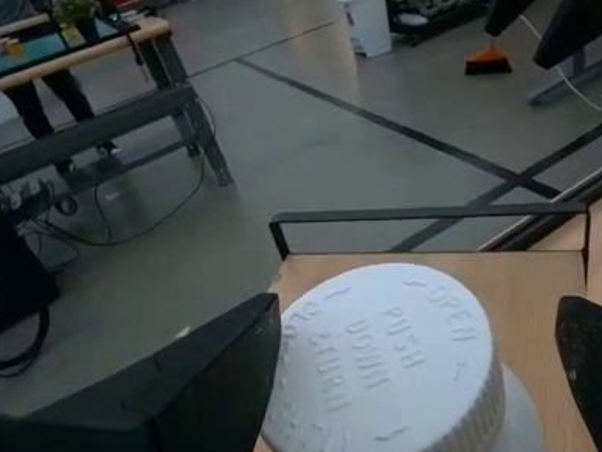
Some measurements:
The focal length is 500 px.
<question>Which of the two, the white ribbed-cap bottle at (393, 387) or the spot at (563, 255), is further from the camera?</question>
<answer>the spot at (563, 255)</answer>
<question>Which of the two, the spot at (208, 146) or the spot at (50, 297), is further from the camera?</question>
<answer>the spot at (208, 146)</answer>
<question>Which of the two, the spot at (137, 404) or the spot at (50, 25), is further from the camera?</question>
<answer>the spot at (50, 25)</answer>
<question>Find the distance between the spot at (463, 67) and the camera.</question>
<answer>about 2.87 metres</answer>
<question>I want to know how far the spot at (413, 103) is from the camera.</question>
<answer>about 2.68 metres</answer>
<question>So how far is the spot at (463, 67) from the spot at (208, 146)?</question>
<answer>about 1.53 metres</answer>
